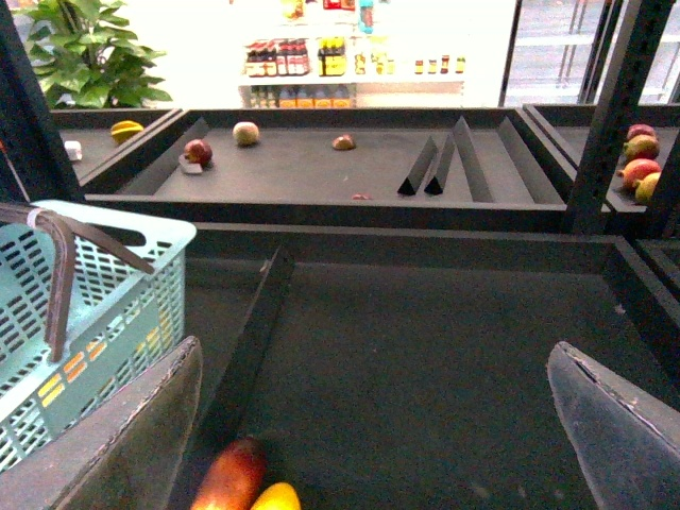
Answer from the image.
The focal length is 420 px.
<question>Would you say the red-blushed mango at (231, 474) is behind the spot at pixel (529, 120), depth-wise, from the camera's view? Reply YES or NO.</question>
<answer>NO</answer>
